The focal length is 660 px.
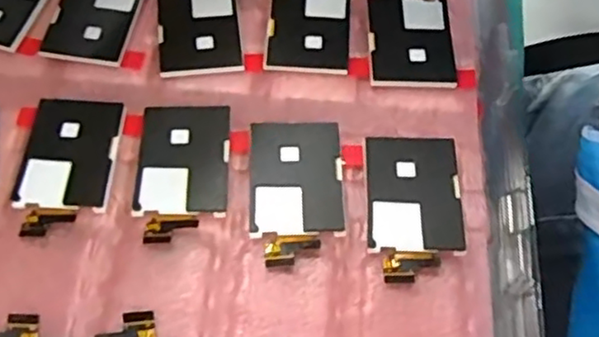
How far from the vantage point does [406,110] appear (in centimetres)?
27.7

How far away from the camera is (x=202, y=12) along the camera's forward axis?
289 mm

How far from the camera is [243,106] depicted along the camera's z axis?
27.6 centimetres

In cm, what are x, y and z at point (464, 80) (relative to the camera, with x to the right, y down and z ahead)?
(6.8, -3.7, 28.1)

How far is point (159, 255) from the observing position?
9.39 inches

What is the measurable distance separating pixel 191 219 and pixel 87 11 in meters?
0.110

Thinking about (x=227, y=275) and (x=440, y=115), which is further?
(x=440, y=115)

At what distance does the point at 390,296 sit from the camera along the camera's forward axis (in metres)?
0.235

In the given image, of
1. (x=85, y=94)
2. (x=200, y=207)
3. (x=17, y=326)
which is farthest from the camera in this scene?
(x=85, y=94)

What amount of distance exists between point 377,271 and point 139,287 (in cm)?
8.5

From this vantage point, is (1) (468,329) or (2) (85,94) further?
(2) (85,94)

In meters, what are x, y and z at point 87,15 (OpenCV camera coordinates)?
(-0.092, -0.067, 0.285)

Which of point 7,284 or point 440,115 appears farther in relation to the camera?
point 440,115

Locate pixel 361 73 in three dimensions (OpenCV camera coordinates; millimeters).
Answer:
(26, -39, 280)

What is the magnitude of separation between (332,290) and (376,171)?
4.9cm

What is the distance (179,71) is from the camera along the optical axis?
27.5cm

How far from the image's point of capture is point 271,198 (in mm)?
247

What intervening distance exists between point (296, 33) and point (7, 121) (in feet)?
0.411

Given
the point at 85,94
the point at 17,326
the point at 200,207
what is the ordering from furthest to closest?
the point at 85,94 > the point at 200,207 > the point at 17,326

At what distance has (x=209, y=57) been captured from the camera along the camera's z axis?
10.90 inches

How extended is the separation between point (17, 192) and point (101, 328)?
0.207 ft

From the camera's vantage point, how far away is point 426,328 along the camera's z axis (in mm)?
229

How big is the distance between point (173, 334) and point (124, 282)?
0.027m
